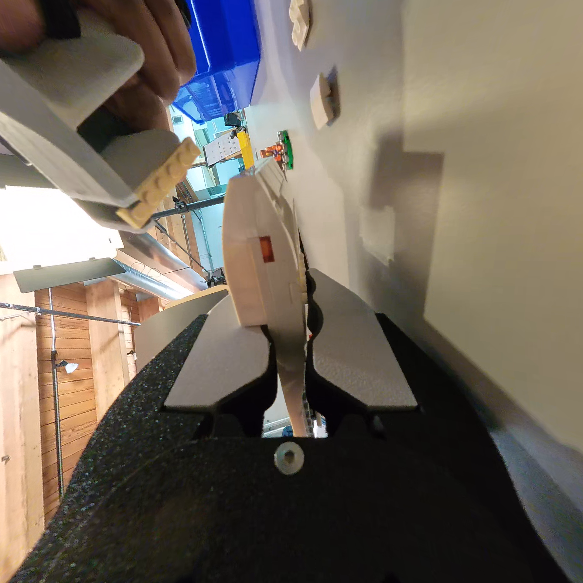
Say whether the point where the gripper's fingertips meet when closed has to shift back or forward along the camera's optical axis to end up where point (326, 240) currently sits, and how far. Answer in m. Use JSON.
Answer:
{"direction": "forward", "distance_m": 0.034}

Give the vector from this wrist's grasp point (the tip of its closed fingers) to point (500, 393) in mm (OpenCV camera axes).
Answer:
(51, 34, -85)

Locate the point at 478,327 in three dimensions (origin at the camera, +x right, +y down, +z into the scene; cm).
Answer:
(4.6, 0.9, 6.0)

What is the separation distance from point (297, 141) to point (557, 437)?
0.206m

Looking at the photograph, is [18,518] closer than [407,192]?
No

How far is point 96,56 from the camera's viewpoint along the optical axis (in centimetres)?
8.9

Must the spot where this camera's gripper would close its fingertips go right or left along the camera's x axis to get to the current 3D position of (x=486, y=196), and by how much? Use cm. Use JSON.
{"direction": "right", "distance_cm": 4.0}

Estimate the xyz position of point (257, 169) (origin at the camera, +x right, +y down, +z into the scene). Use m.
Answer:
(-0.011, -0.039, 0.078)

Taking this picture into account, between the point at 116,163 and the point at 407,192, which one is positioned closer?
the point at 407,192

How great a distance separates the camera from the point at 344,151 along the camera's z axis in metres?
0.110

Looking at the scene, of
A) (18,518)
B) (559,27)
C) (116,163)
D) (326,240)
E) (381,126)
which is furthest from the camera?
(18,518)

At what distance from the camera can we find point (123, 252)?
3.607 m

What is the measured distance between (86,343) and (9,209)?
3.432m

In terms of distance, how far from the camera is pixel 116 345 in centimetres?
331.2

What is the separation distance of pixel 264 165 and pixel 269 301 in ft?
0.157

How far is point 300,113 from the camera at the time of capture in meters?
0.161

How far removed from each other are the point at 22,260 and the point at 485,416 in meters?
0.898

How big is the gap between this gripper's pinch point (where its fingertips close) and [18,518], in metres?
3.135

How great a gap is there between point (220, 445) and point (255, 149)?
69.0 centimetres

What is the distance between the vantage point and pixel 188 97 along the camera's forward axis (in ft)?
0.920

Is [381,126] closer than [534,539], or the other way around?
[534,539]

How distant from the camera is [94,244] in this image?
73.9 cm

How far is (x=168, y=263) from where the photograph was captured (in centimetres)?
447.6

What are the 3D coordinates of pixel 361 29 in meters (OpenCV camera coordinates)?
(0.022, -0.081, 0.075)

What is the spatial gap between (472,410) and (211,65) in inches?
12.41

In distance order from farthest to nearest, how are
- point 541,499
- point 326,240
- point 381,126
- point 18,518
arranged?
point 18,518 > point 326,240 > point 381,126 > point 541,499

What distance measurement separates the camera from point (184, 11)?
139 mm
